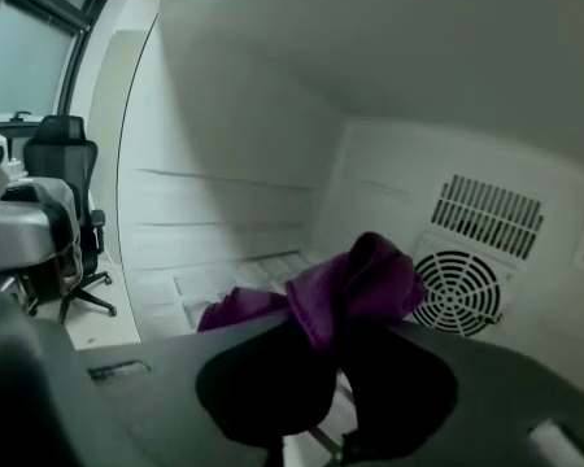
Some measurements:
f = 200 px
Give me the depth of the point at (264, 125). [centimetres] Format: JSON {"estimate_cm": 15.7}
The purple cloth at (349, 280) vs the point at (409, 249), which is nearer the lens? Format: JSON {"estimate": "purple cloth at (349, 280)"}
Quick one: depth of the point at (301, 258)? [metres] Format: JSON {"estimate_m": 0.251}
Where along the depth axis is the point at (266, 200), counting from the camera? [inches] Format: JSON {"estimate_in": 7.7}
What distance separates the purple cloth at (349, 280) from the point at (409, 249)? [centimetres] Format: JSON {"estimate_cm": 11.3}
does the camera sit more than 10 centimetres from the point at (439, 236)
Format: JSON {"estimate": true}
